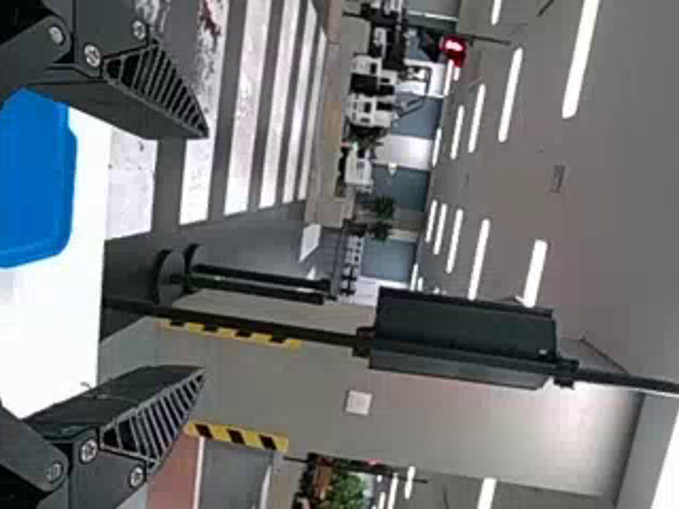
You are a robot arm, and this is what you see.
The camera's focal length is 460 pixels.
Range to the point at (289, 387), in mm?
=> It's about 2446 millimeters away.
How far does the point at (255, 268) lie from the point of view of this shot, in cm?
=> 412.0 centimeters or so.
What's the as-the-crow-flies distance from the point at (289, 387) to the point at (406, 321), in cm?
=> Best guess: 99.6 centimeters.
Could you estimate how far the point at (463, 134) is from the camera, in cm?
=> About 785.3 centimeters from the camera.
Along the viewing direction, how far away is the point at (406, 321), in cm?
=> Depth: 171.9 centimeters.
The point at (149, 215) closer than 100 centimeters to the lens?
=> no
